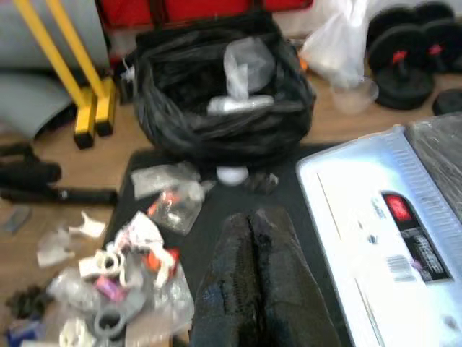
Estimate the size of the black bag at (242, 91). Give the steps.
Physical span ~ 49.9 cm
Endpoints: (136, 110), (306, 80)
Span in pixels = sqrt((306 - 136)**2 + (110 - 80)**2) = 173 px
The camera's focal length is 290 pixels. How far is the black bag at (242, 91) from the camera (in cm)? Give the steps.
Depth = focal length * physical span / span in pixels = 290 * 49.9 / 173 = 83.6 cm
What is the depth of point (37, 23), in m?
0.907
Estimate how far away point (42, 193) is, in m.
0.889
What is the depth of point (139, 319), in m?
0.687
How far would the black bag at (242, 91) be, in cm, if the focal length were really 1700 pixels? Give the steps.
Depth = focal length * physical span / span in pixels = 1700 * 49.9 / 173 = 490.3 cm
